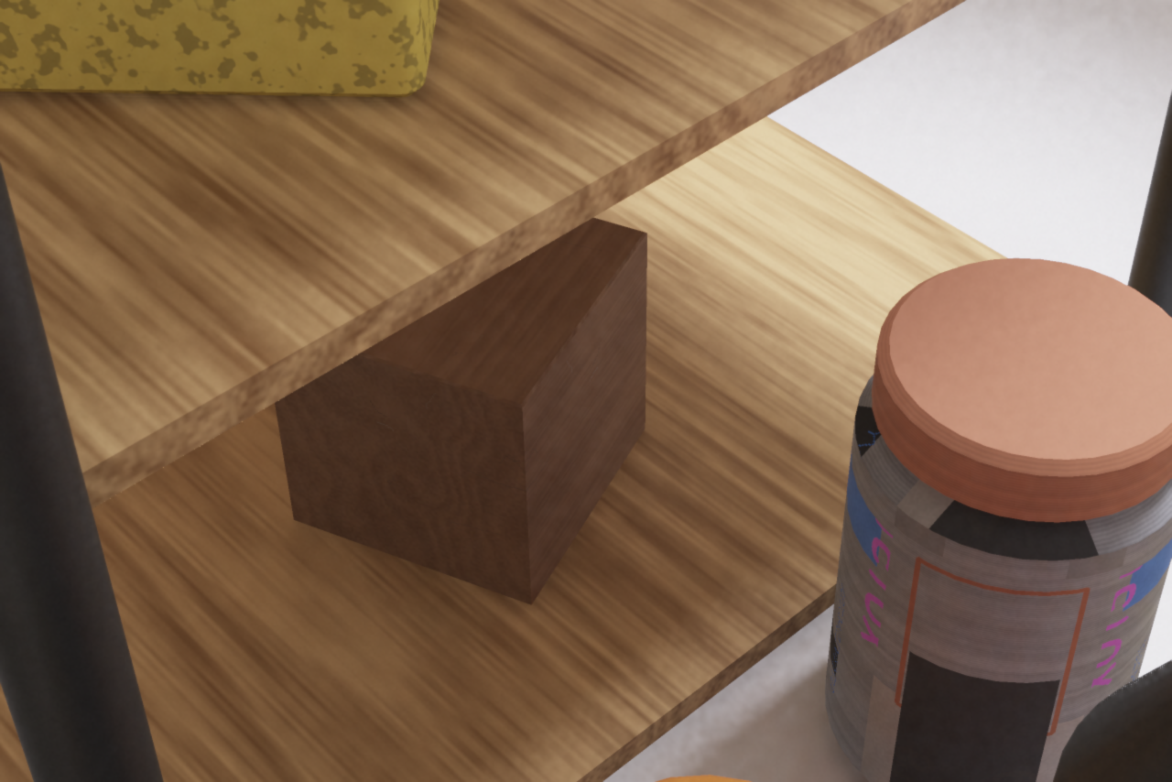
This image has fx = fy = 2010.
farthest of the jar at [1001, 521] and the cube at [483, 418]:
The cube.
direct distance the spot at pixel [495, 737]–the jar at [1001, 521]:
12 centimeters.
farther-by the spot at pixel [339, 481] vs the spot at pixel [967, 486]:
10 centimeters.
